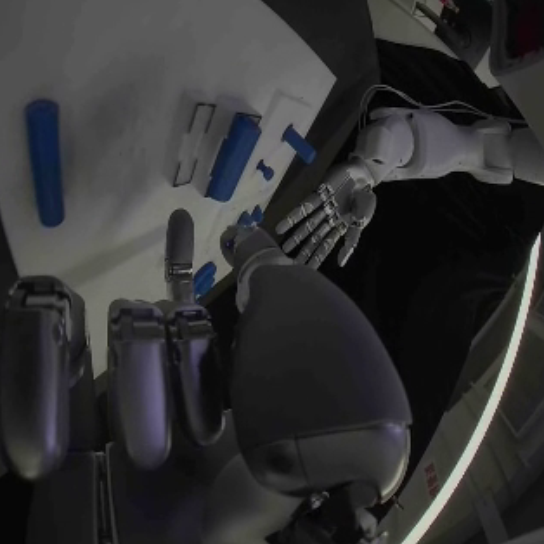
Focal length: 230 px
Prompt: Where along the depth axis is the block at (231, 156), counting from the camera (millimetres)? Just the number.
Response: 176

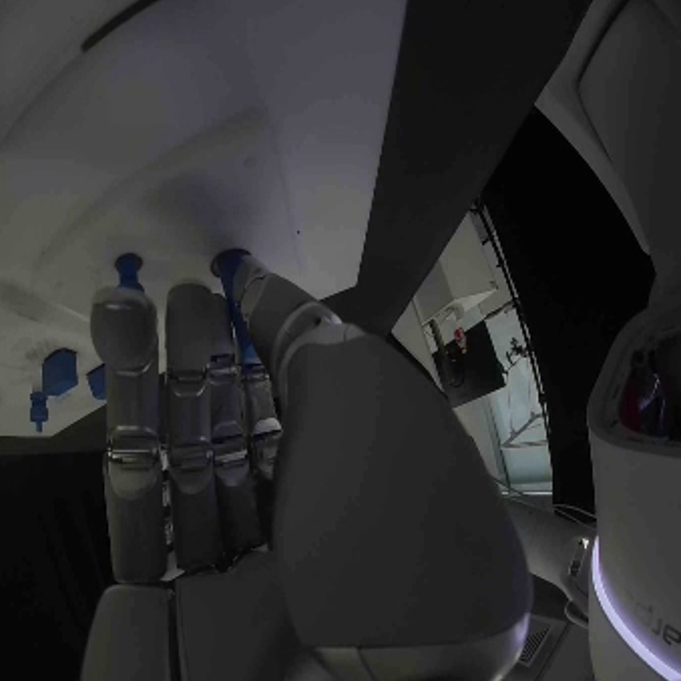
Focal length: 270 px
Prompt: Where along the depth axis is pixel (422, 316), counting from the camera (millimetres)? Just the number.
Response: 1682

